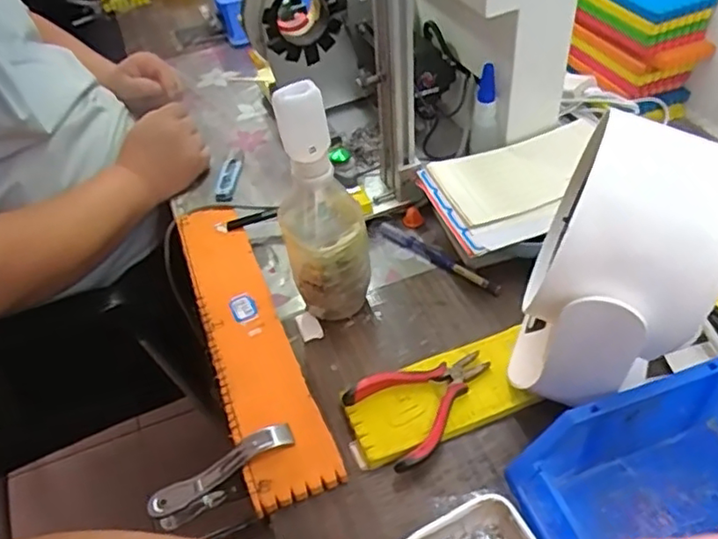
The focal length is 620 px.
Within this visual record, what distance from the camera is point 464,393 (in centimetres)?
48.9

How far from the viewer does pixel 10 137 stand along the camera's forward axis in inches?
24.21

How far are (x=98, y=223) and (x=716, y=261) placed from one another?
55.1 centimetres

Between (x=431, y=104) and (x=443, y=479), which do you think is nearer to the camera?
(x=443, y=479)

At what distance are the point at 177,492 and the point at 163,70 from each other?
59.1 cm

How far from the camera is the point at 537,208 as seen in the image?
1.945 ft

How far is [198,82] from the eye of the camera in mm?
980

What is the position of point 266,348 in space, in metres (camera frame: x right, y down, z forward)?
(-0.080, 0.068, 0.536)

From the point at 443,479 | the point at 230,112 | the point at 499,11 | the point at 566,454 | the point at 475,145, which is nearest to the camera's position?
the point at 566,454

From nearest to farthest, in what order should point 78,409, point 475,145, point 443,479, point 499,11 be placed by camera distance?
point 443,479, point 499,11, point 475,145, point 78,409

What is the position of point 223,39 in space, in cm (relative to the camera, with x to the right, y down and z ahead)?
(-23.4, -39.8, 107.7)

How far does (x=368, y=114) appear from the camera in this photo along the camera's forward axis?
82.8cm

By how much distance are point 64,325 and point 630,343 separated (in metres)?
0.567

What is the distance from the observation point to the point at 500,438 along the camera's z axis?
47.6 cm

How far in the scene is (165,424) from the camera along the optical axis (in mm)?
1363

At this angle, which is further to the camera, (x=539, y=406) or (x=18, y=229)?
(x=18, y=229)

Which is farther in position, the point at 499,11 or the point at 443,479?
the point at 499,11

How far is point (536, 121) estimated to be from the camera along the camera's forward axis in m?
0.649

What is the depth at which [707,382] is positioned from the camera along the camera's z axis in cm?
41.4

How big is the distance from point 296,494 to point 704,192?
1.078 ft

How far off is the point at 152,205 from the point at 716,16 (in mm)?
664

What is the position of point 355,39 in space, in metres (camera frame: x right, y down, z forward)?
(-0.005, -0.271, 0.732)

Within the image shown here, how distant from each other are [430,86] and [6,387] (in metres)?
0.588
